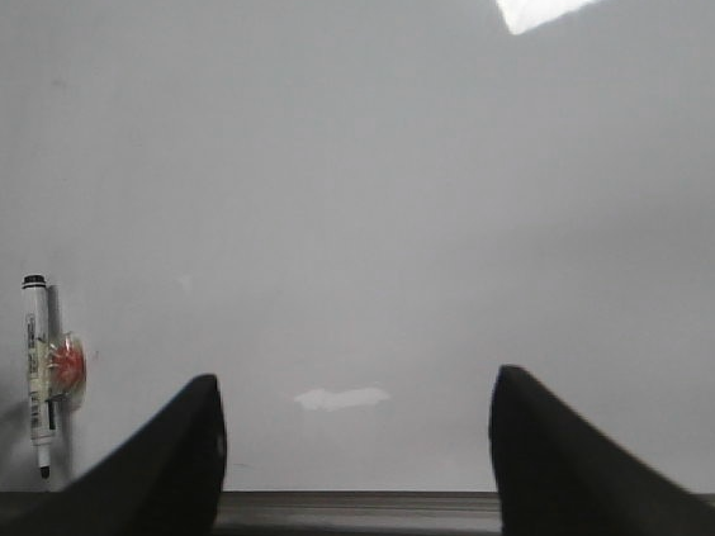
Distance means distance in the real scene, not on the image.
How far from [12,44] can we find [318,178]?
1.067ft

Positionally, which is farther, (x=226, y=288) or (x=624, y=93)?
(x=226, y=288)

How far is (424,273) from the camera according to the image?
30.8 centimetres

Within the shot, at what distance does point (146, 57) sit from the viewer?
1.370 feet

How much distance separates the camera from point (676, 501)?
0.241 feet

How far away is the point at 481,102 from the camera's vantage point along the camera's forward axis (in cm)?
29.5

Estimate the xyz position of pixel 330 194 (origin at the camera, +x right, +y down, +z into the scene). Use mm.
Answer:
(-15, -40, 338)

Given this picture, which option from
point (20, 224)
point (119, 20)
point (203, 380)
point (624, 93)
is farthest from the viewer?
point (20, 224)

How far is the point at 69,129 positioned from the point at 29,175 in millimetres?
55

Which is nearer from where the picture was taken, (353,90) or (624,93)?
(624,93)

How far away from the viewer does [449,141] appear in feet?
0.99

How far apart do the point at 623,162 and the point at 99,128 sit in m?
0.35

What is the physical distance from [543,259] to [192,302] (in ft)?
0.71

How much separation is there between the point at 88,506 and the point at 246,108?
325 millimetres

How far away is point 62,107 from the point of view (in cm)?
46.2

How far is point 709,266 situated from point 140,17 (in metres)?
0.38

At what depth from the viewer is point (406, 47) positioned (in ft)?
1.04

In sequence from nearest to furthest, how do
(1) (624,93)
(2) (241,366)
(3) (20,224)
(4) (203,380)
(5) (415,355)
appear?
(4) (203,380), (1) (624,93), (5) (415,355), (2) (241,366), (3) (20,224)

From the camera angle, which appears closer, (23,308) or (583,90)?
(583,90)

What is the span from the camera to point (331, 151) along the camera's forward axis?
33.9cm

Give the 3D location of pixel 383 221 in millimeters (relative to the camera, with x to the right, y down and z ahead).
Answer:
(14, -24, 321)

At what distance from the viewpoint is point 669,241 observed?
0.830 feet

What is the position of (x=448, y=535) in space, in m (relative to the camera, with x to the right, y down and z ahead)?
(0.042, 0.124, 0.294)
